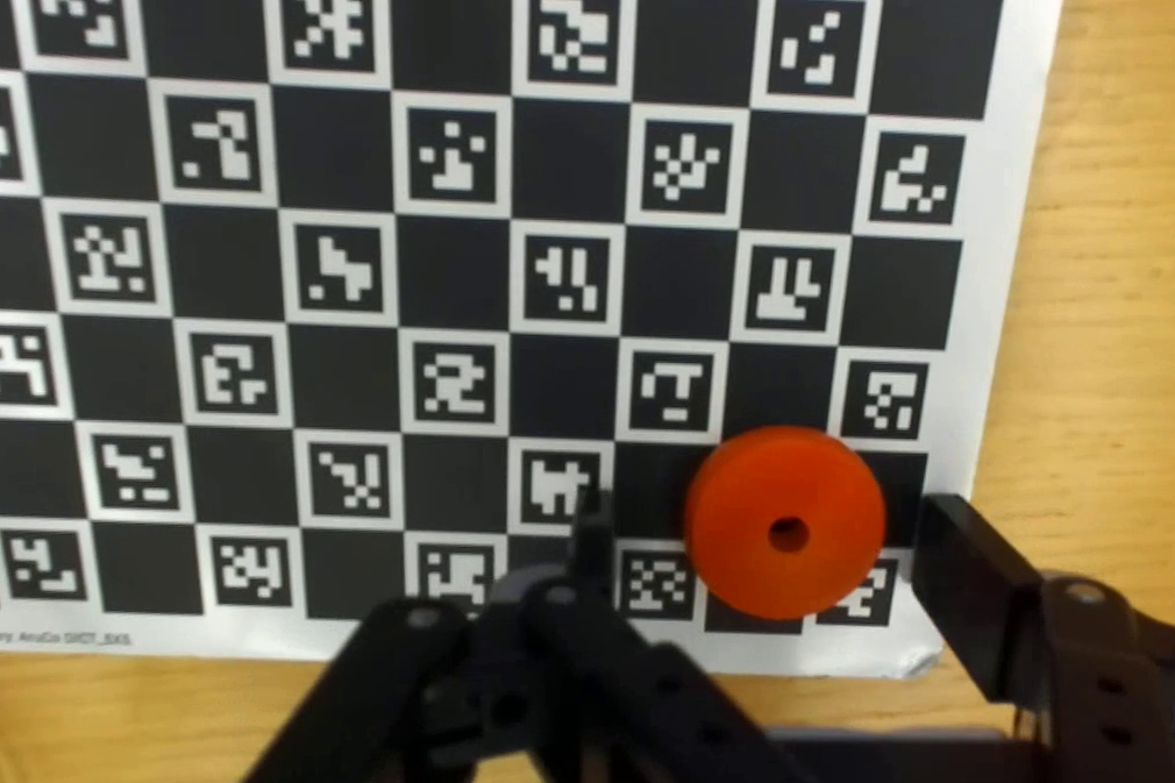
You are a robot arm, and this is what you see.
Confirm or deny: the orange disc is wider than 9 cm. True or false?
False.
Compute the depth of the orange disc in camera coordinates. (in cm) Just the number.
15.4
